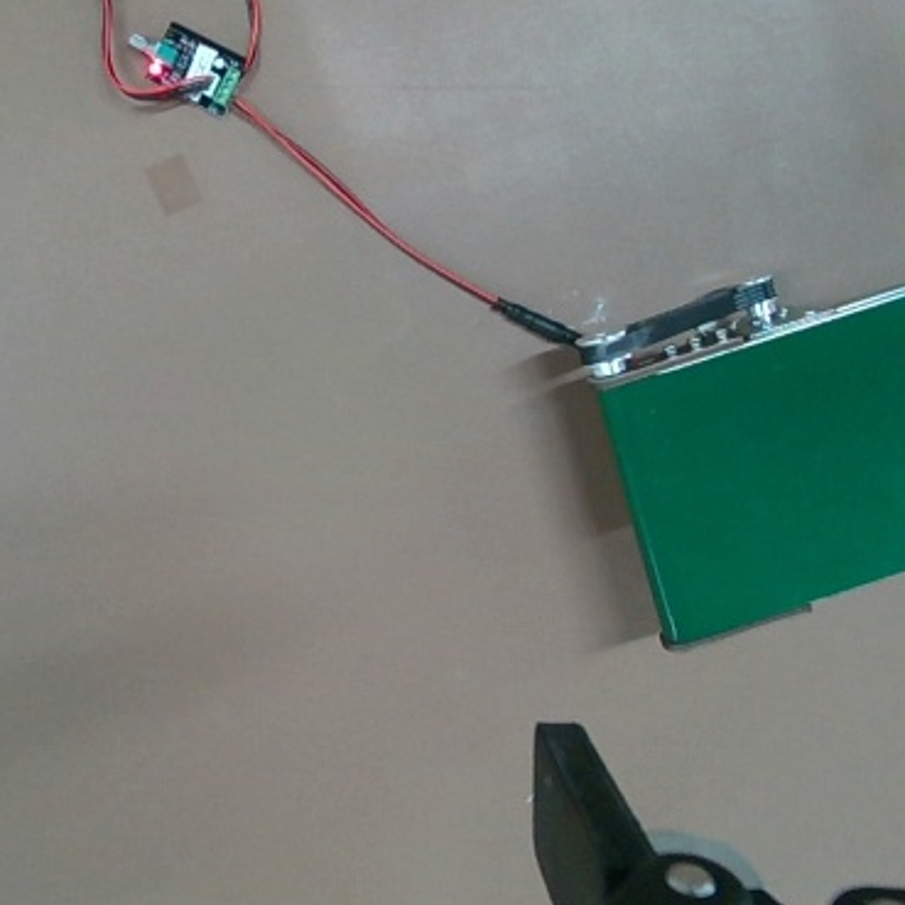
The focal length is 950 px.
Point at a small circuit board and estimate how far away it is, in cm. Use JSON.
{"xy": [182, 55], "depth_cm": 53.3}
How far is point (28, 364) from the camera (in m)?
0.557
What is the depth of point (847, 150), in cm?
55.8
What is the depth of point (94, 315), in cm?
55.5
